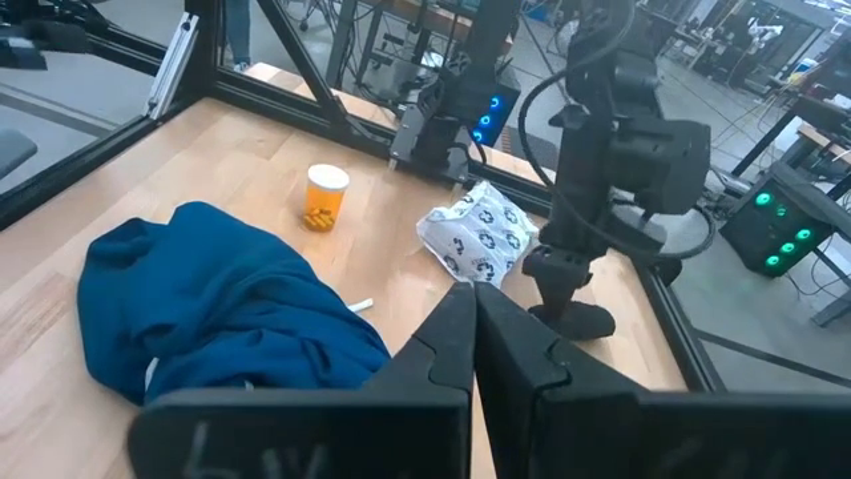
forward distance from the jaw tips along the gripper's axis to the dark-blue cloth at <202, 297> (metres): 0.157
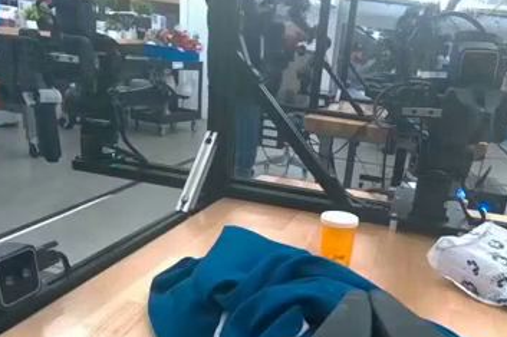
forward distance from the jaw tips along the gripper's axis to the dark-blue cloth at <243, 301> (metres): 0.185
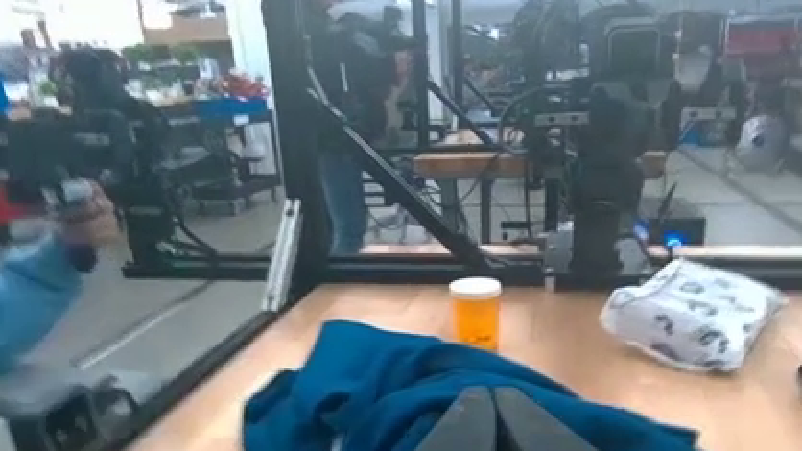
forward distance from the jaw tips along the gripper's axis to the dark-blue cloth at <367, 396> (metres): 0.213
